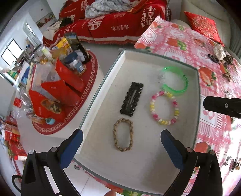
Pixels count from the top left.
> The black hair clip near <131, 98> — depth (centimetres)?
18.8cm.
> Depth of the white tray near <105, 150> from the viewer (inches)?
6.4in.
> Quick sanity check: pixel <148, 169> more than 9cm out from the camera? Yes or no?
Yes.
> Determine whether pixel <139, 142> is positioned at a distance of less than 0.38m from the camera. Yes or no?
Yes.
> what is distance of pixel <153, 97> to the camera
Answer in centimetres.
18.5cm.
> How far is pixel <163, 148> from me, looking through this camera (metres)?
0.147m.
